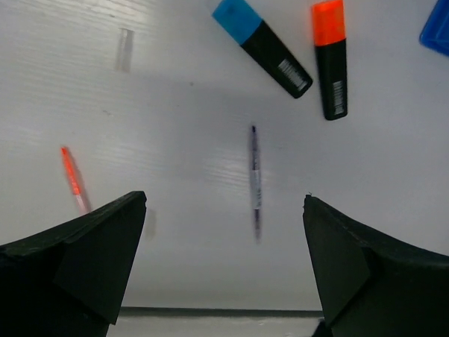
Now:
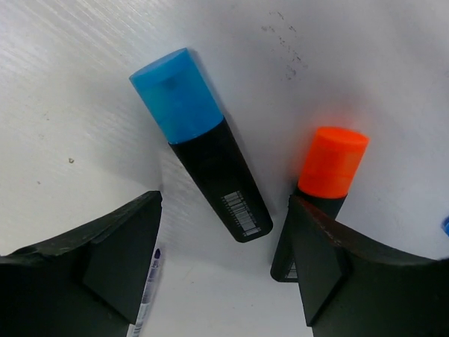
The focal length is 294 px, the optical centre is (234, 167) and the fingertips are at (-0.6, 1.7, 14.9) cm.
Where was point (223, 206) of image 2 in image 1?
[280, 73]
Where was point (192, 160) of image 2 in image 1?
[252, 50]
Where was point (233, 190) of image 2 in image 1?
[282, 59]
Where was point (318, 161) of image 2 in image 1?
[320, 23]
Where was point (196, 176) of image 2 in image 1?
[258, 59]
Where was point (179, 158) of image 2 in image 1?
[246, 51]
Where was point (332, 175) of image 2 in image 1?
[331, 27]
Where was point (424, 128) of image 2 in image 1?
out of view
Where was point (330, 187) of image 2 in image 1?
[333, 34]
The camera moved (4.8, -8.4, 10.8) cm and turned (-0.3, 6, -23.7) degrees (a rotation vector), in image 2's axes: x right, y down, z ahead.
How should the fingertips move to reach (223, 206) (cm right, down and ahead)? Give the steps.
In image 1: (280, 73)
Lens distortion: small
Corrected for the turn = (280, 73) rotated by (0.3, -6, 23.7) degrees = (283, 93)
Parallax in y = 93 − 206 = -113 px
Pixels from centre = 93 − 167 = -74 px
Depth = (focal length × move down − pixels from centre × move ahead) / parallax = (294 × (-8.4) − (-74) × 10.8) / (-113) = (-2469.6 − (-799.2)) / (-113) = -1670.4 / (-113) = 14.8 cm
Right of the camera = (x − centre x) × depth / focal length = (223 − 234) × 14.8 / 294 = -0.6 cm
Down from the camera = (y − centre y) × depth / focal length = (206 − 167) × 14.8 / 294 = 2.0 cm
From the fingertips = (right, down, depth) − fingertips = (-0.6, 2.0, 14.8) − (-0.6, 1.7, 14.9) = (0.0, 0.3, -0.1) cm
Would closing now pinch that exact spot? yes
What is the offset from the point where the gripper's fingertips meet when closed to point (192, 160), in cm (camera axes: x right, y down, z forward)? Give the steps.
In image 1: (252, 50)
Lens distortion: small
Corrected for the turn = (252, 50) rotated by (0.3, -6, 23.7) degrees = (268, 60)
Parallax in y = 60 − 160 = -100 px
Pixels from centre = 60 − 167 = -107 px
Depth = (focal length × move down − pixels from centre × move ahead) / parallax = (294 × (-8.4) − (-107) × 10.8) / (-100) = (-2469.6 − (-1155.6)) / (-100) = -1314 / (-100) = 13.1 cm
Right of the camera = (x − centre x) × depth / focal length = (192 − 234) × 13.1 / 294 = -1.9 cm
Down from the camera = (y − centre y) × depth / focal length = (160 − 167) × 13.1 / 294 = -0.3 cm
From the fingertips = (right, down, depth) − fingertips = (-1.9, -0.3, 13.1) − (-0.6, 1.7, 14.9) = (-1.3, -2.0, -1.8) cm
Would closing now pinch that exact spot? no
